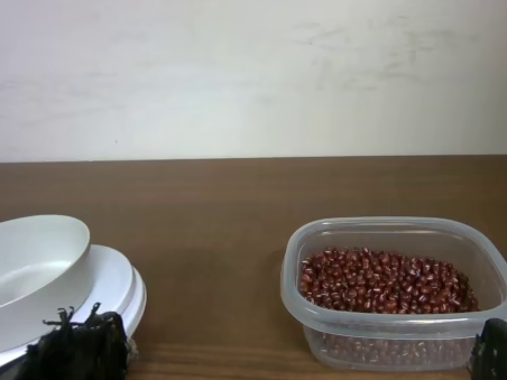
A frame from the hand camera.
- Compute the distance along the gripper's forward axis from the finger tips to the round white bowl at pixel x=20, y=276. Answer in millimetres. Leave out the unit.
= 181
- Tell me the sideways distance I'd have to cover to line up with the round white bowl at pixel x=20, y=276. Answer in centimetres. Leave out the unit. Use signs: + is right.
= -24.5
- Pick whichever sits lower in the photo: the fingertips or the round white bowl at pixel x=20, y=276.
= the fingertips
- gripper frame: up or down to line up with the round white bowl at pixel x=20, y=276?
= down
